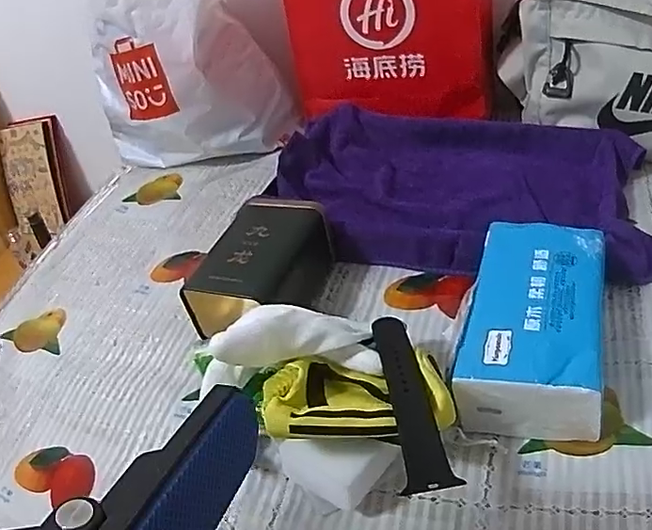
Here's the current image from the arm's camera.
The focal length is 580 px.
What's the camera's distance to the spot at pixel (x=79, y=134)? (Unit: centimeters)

99.0 centimeters

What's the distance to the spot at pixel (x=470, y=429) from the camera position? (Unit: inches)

13.9 inches

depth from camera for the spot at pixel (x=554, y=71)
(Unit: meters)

0.557 meters

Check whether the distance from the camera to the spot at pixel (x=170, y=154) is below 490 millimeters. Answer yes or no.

No

